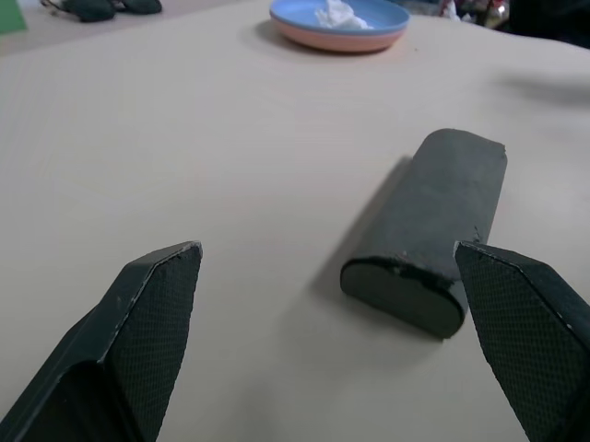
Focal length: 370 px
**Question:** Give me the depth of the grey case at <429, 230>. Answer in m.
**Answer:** 0.169 meters

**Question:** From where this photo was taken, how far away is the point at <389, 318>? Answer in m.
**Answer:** 0.168 meters

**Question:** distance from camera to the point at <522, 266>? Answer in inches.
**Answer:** 2.9 inches

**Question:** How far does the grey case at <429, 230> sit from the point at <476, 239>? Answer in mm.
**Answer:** 23 millimeters

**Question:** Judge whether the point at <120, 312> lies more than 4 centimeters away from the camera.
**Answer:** Yep

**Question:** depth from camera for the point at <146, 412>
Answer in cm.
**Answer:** 6.5 centimeters

